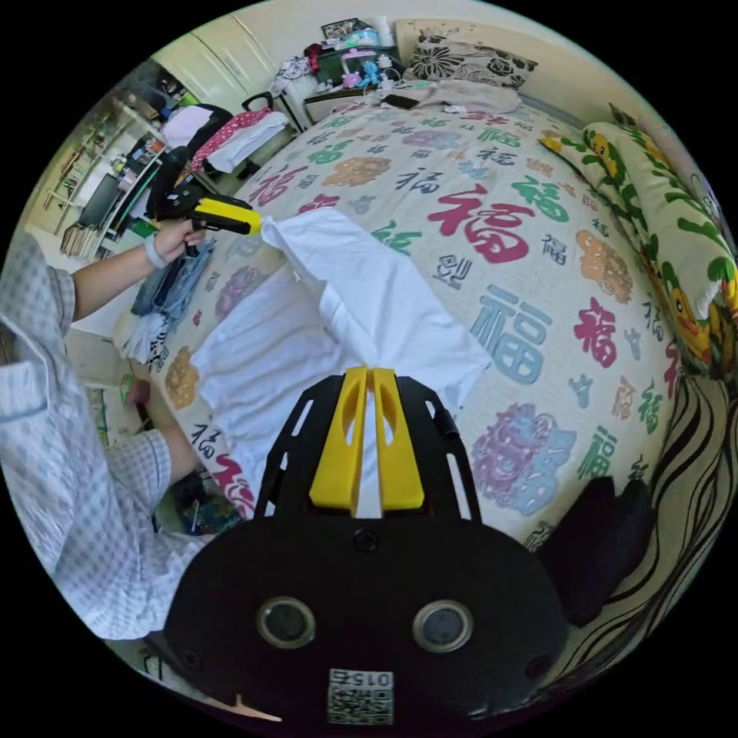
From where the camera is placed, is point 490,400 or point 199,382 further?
point 199,382

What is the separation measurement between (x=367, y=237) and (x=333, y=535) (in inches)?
16.46

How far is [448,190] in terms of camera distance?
0.329m

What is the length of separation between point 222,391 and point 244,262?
12.22 inches

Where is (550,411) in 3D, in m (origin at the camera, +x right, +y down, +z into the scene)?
(0.267, 0.055, 0.247)

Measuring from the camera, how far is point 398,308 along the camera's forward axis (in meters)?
0.309

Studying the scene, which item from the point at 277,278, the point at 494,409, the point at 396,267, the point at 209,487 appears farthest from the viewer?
the point at 209,487

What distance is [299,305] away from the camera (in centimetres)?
36.7

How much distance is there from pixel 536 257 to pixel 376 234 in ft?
0.960

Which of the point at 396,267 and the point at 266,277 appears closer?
the point at 396,267

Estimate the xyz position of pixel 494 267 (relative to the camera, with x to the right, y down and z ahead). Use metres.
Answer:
(0.205, -0.171, 0.291)

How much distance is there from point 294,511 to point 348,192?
0.565 m

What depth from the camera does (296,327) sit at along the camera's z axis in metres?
0.361

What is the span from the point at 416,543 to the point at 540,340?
0.345 meters

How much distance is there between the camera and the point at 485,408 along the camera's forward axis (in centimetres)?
27.2

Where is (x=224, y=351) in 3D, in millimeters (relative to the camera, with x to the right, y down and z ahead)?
(-306, -48, 405)

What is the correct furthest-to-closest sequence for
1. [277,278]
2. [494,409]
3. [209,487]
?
[209,487]
[277,278]
[494,409]

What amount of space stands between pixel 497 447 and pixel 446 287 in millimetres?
246

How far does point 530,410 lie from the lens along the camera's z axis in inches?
10.03

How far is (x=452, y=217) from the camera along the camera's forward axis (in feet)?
1.046

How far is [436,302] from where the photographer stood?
304 millimetres

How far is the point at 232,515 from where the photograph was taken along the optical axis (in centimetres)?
82.4

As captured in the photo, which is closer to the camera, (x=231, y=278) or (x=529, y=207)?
(x=529, y=207)
